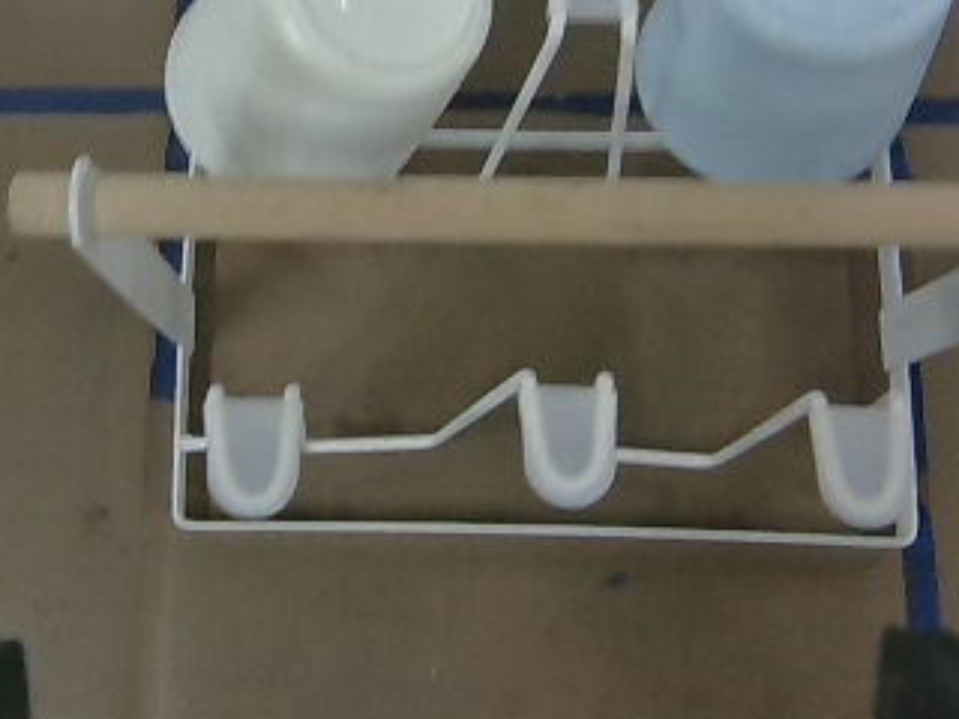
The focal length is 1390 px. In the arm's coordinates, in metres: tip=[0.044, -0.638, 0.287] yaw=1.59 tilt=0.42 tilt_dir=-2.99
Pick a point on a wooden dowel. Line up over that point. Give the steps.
Wooden dowel: pixel (576, 211)
Spot straight below the gripper: (441, 646)
Gap right in the image ≈ 0.031 m
Gap up in the image ≈ 0.085 m
Image right, in the arm's axes = (cos(yaw), sin(yaw)) = (cos(1.59), sin(1.59)) = (-0.019, 1.000)
Image up, in the arm's axes = (-sin(yaw), cos(yaw)) = (-1.000, -0.019)
Move = gap right × image right + gap up × image up = 0.031 × (-0.019, 1.000) + 0.085 × (-1.000, -0.019) = (-0.086, 0.029) m
Goal = tip + move = (0.044, -0.638) + (-0.086, 0.029) = (-0.042, -0.609) m
Distance to move = √((-0.086)² + 0.029²) = 0.091 m
Lined up already (within 0.02 m)? 0.091 ≥ 0.02, so no
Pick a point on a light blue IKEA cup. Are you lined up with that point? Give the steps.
Light blue IKEA cup: pixel (792, 13)
Spot straight below the gripper: (441, 646)
Gap right in the image ≈ 0.090 m
Gap up in the image ≈ 0.144 m
Image right, in the arm's axes = (cos(yaw), sin(yaw)) = (cos(1.59), sin(1.59)) = (-0.019, 1.000)
Image up, in the arm's axes = (-sin(yaw), cos(yaw)) = (-1.000, -0.019)
Move = gap right × image right + gap up × image up = 0.090 × (-0.019, 1.000) + 0.144 × (-1.000, -0.019) = (-0.146, 0.087) m
Goal = tip + move = (0.044, -0.638) + (-0.146, 0.087) = (-0.102, -0.551) m
Distance to move = √((-0.146)² + 0.087²) = 0.170 m
Lined up (within 0.02 m)? 0.170 ≥ 0.02, so no
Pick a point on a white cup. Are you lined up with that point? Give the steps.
White cup: pixel (328, 31)
Spot straight below the gripper: (441, 646)
Gap right in the image ≈ -0.021 m
Gap up in the image ≈ 0.132 m
Image right, in the arm's axes = (cos(yaw), sin(yaw)) = (cos(1.59), sin(1.59)) = (-0.019, 1.000)
Image up, in the arm's axes = (-sin(yaw), cos(yaw)) = (-1.000, -0.019)
Move = gap right × image right + gap up × image up = -0.021 × (-0.019, 1.000) + 0.132 × (-1.000, -0.019) = (-0.132, -0.024) m
Goal = tip + move = (0.044, -0.638) + (-0.132, -0.024) = (-0.088, -0.662) m
Distance to move = √((-0.132)² + (-0.024)²) = 0.134 m
Lined up (within 0.02 m)? 0.134 ≥ 0.02, so no
